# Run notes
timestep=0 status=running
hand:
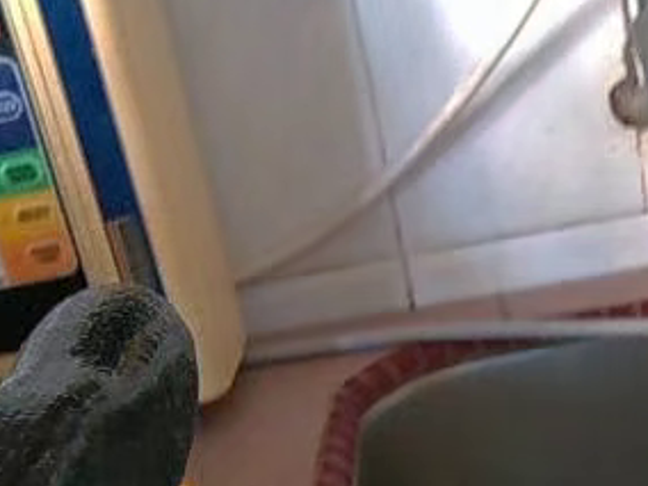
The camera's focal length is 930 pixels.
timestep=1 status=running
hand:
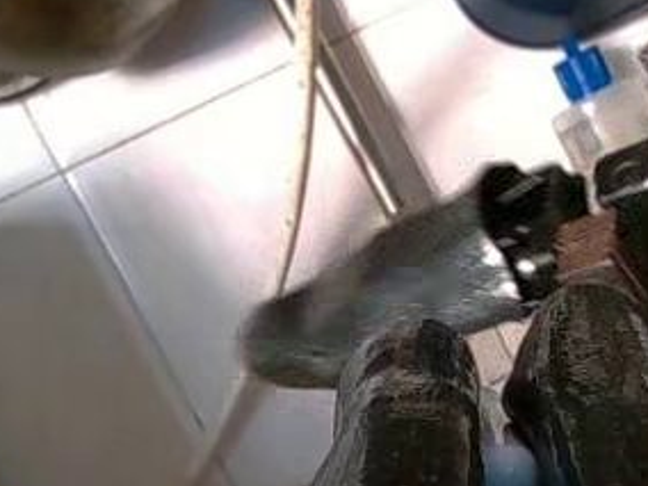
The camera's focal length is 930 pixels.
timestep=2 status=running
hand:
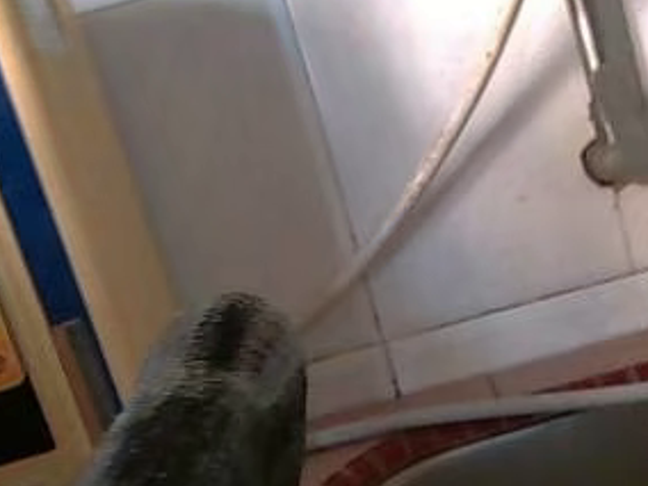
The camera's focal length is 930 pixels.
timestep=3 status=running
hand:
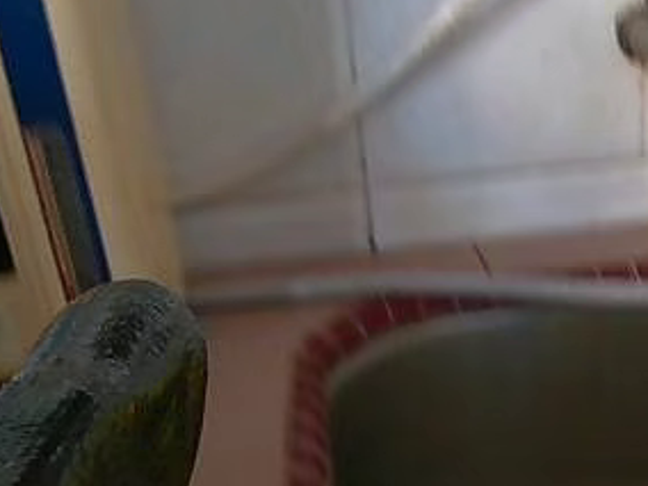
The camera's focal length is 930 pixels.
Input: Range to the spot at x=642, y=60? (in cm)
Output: 50.3 centimetres.
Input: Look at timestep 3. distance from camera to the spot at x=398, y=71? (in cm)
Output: 50.3 centimetres.
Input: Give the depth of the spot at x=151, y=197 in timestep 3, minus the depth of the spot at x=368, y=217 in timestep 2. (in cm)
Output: -16.7 centimetres.
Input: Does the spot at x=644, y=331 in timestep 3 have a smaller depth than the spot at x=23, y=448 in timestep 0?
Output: No.
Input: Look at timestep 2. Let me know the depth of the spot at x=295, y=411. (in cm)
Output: 9.4 centimetres.
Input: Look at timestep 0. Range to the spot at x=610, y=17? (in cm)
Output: 56.6 centimetres.
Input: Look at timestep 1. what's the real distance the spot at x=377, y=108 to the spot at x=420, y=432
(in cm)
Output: 53.1 centimetres.
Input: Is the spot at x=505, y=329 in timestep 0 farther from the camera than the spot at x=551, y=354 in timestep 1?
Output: Yes.
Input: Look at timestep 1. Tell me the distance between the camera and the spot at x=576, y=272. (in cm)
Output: 11.5 centimetres.
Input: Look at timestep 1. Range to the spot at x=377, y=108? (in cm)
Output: 59.0 centimetres.
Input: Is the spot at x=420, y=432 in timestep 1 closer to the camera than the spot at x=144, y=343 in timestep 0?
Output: Yes.
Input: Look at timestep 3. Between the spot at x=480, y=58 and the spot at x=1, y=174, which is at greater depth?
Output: The spot at x=480, y=58.
